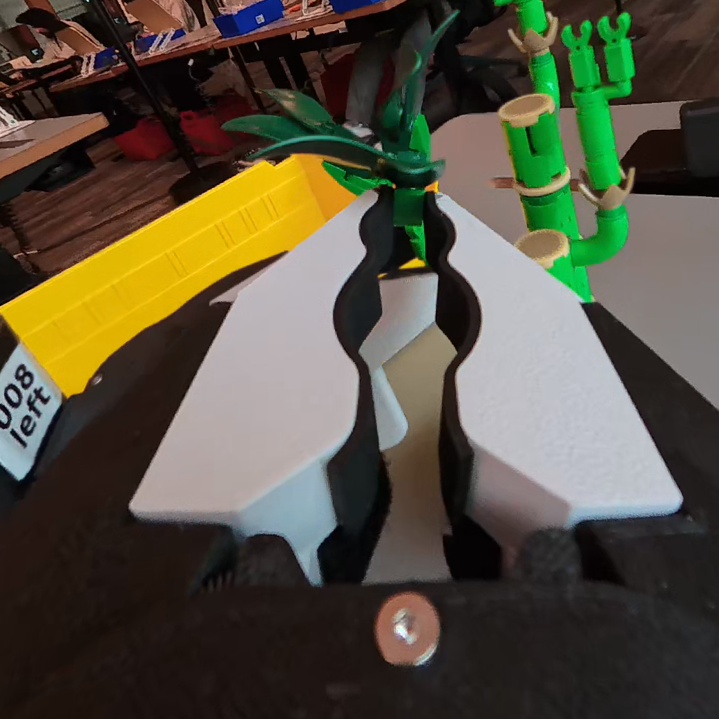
Measured from the camera, point (347, 29) is 205.4 cm away.
From point (282, 149) to point (240, 20) it is 282.8 cm.
The direct distance between point (704, 405) and point (34, 10) works out to 508.4 cm.
From point (347, 29) to point (23, 521) it is 240.6 cm.
Of the two, point (240, 20) and point (704, 405), the one nearest the camera is point (704, 405).
